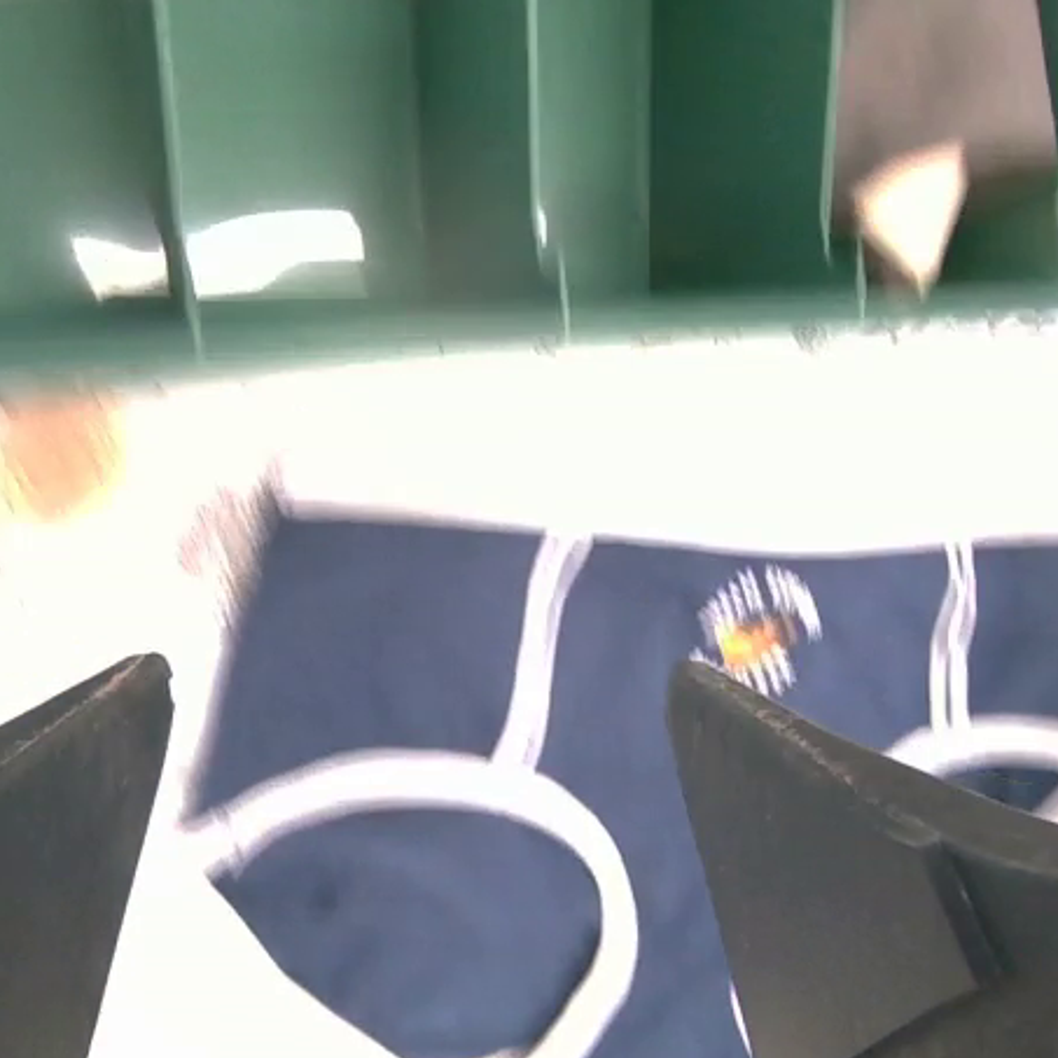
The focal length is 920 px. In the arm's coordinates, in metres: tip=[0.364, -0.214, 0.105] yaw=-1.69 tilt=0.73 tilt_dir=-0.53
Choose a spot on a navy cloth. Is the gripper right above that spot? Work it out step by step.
Navy cloth: at (440, 928)
Where the gripper would land: (305, 572)
Offset right in the image ≈ 0.037 m
Offset up in the image ≈ -0.110 m
Image right, in the arm's axes = (cos(yaw), sin(yaw)) = (cos(-1.69), sin(-1.69)) = (-0.119, -0.993)
Image up, in the arm's axes = (-sin(yaw), cos(yaw)) = (0.993, -0.119)
Move = offset right · image right + offset up · image up = 0.037 · (-0.119, -0.993) + (-0.110) · (0.993, -0.119) = (-0.114, -0.024) m
New position = tip + move = (0.364, -0.214) + (-0.114, -0.024) = (0.250, -0.238) m
Length of the move = √((-0.114)² + (-0.024)²) = 0.116 m
Lined up (within 0.02 m)? 0.116 ≥ 0.02, so no
